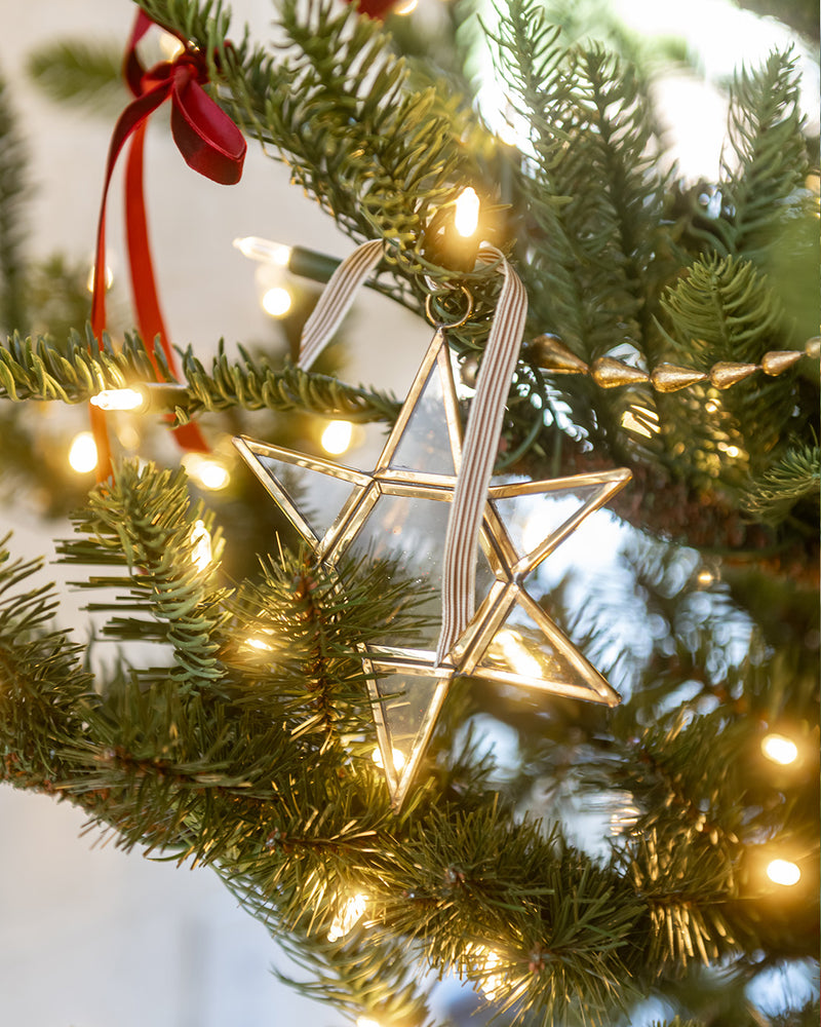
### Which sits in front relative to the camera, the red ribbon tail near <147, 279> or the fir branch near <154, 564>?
The fir branch

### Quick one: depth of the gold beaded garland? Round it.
Around 13in

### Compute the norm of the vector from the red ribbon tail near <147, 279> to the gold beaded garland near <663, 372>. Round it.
Around 7in

